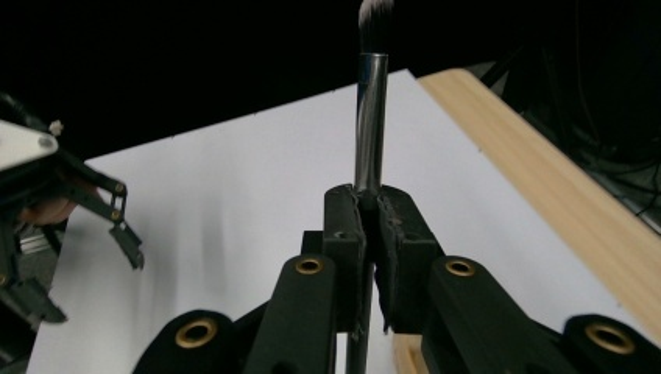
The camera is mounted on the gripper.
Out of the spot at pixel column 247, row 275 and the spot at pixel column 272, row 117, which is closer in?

The spot at pixel column 247, row 275

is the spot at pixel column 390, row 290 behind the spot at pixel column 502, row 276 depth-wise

No

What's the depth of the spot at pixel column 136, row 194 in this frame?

433 mm

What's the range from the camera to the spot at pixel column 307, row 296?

63 mm

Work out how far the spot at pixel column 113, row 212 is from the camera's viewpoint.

269 mm

